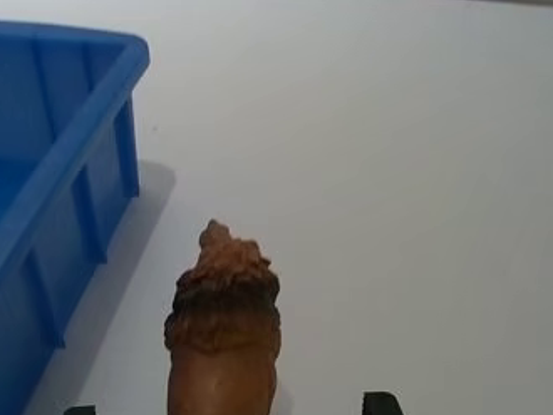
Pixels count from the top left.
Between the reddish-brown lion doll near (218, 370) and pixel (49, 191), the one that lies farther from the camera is pixel (49, 191).
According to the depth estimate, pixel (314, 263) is 11 inches from the camera.
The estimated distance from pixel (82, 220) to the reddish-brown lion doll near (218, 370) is 4 inches.
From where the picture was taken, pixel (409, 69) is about 16 inches away.
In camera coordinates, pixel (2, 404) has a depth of 8 inches.
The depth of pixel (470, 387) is 9 inches.
